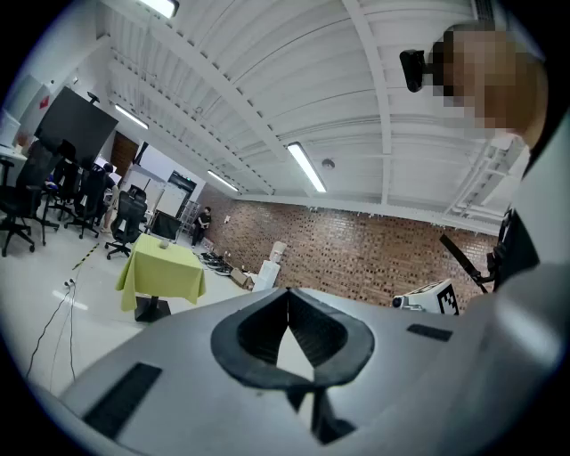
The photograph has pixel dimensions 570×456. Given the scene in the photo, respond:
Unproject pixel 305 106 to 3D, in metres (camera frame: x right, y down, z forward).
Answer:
(0.262, -1.509, 1.405)

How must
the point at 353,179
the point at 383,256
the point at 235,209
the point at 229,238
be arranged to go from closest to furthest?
the point at 383,256
the point at 353,179
the point at 229,238
the point at 235,209

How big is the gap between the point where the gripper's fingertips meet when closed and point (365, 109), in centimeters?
192.7

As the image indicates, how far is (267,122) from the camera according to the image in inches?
73.20

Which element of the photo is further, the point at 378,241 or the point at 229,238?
the point at 229,238

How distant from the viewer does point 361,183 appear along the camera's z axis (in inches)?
93.46

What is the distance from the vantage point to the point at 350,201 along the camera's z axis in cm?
274.9

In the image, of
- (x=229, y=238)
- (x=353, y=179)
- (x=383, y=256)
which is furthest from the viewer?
(x=229, y=238)

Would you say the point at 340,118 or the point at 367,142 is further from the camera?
the point at 367,142

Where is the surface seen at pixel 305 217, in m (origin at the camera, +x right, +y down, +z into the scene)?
(0.516, -0.127, 3.246)

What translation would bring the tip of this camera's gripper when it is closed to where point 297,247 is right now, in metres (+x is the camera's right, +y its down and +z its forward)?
(0.295, 0.506, 2.941)

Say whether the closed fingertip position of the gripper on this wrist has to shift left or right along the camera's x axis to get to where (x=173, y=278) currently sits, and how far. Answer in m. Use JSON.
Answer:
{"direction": "left", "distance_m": 0.936}

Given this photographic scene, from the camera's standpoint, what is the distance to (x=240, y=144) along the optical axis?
2649mm

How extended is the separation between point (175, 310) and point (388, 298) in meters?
3.07

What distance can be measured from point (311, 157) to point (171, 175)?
8.47m

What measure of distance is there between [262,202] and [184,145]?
311.9 centimetres

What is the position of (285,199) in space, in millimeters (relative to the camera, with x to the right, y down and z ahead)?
(19, -692, 3832)

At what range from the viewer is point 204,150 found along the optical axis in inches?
129.99

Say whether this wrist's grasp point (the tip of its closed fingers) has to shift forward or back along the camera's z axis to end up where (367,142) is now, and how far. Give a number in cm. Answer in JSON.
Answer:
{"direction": "forward", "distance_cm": 141.6}

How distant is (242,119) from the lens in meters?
1.93

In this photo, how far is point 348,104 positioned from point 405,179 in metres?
1.53

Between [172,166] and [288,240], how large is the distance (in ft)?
27.20

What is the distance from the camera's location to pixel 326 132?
1679 mm

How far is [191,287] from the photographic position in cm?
100.6

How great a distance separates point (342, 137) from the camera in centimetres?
165.3

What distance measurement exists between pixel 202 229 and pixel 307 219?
4.91m

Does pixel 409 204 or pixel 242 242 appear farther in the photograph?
pixel 242 242
